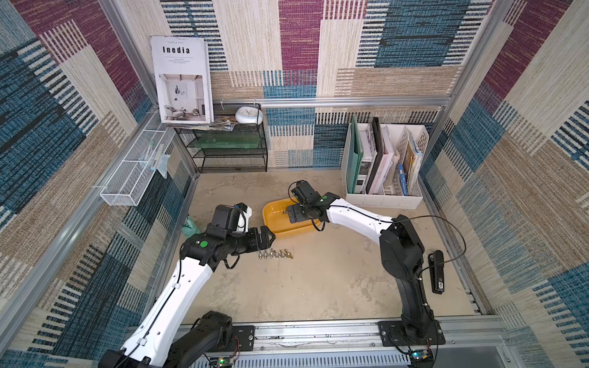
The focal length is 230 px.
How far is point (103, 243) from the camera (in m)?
0.682
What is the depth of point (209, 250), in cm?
49.8
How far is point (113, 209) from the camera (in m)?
0.724
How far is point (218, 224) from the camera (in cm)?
56.1
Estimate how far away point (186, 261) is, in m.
0.483
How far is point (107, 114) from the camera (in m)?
0.702
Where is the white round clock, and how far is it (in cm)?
(244, 114), 91.8 cm
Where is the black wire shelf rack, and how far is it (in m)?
(210, 145), 0.951 m
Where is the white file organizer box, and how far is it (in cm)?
(386, 163), 95.8 cm
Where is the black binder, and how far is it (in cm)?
(375, 121), 97.2 cm
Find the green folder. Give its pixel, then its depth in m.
(355, 158), 0.856 m
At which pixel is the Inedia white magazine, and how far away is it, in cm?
(185, 95), 80.0 cm
